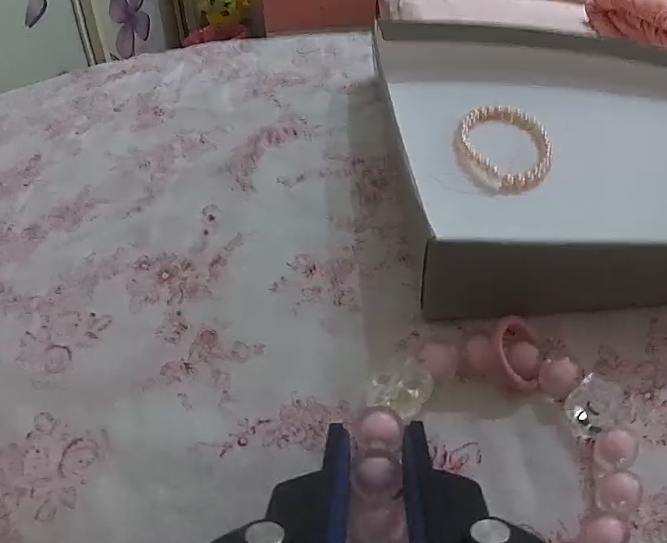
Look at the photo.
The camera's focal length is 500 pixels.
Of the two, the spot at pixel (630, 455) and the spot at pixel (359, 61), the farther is the spot at pixel (359, 61).
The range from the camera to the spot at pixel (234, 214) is 0.201 metres.
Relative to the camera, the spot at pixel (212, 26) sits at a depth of 1.810 metres.
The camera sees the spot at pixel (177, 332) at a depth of 0.160 metres.
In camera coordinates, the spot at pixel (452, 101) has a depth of 0.259 metres.
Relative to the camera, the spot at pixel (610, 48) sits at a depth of 0.275 metres.
